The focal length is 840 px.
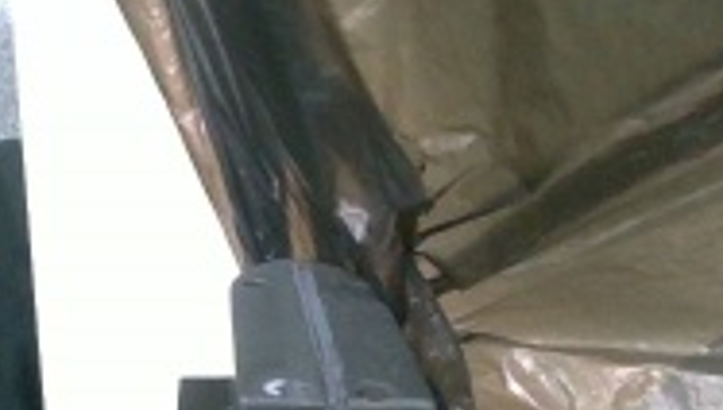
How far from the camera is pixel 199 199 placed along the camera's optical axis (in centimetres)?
20.8

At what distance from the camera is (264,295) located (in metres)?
0.103

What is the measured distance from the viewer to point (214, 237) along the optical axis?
0.659 ft

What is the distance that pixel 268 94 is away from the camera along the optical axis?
129mm

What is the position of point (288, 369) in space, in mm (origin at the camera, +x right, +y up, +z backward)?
(-8, -17, -84)

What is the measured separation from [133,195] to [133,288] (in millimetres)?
28

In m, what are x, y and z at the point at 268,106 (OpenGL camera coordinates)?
(-0.015, 0.015, -0.129)

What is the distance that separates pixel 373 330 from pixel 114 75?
0.551 ft

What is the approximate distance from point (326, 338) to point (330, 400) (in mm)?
12

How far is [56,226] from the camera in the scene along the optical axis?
205mm

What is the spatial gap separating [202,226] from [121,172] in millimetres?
30

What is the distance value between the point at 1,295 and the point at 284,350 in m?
0.244

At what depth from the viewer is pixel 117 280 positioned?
19.5 centimetres

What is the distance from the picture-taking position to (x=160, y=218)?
0.206 metres

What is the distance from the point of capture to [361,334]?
92 millimetres

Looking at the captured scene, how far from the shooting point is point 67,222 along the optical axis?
0.205m

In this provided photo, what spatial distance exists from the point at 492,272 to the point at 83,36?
0.163 metres

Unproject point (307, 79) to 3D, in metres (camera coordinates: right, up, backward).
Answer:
(-0.009, 0.019, -0.128)
